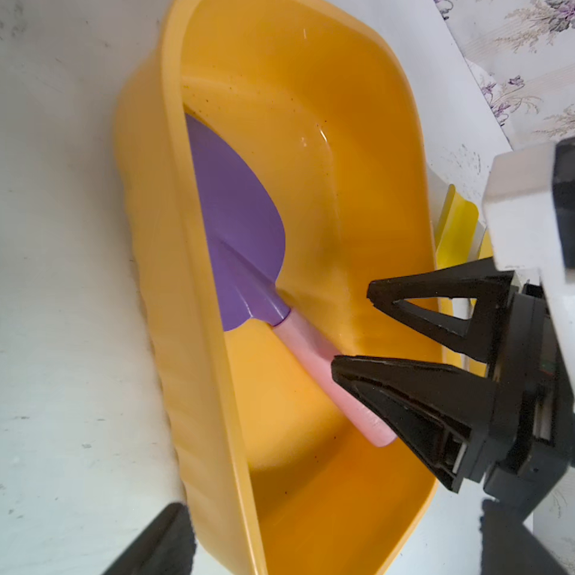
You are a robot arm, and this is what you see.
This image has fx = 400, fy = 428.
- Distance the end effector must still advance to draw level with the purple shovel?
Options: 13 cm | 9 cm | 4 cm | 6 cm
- 13 cm
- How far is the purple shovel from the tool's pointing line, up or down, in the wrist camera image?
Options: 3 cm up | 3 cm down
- 3 cm up
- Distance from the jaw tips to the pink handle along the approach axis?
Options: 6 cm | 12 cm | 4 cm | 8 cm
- 12 cm
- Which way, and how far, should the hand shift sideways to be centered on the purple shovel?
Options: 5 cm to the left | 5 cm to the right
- 5 cm to the left
